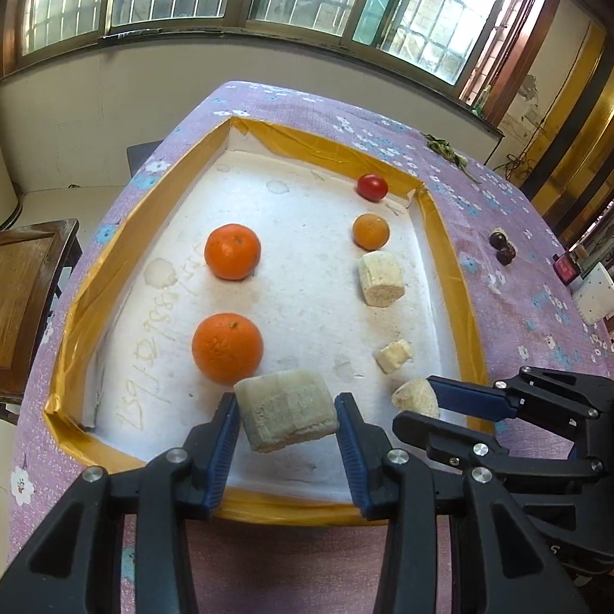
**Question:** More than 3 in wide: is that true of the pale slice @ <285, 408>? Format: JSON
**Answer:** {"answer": false}

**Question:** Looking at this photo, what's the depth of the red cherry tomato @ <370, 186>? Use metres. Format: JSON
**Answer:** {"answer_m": 0.268}

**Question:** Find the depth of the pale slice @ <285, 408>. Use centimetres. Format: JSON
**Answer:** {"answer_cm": 10.0}

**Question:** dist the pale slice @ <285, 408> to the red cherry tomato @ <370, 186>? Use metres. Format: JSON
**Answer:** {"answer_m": 0.257}

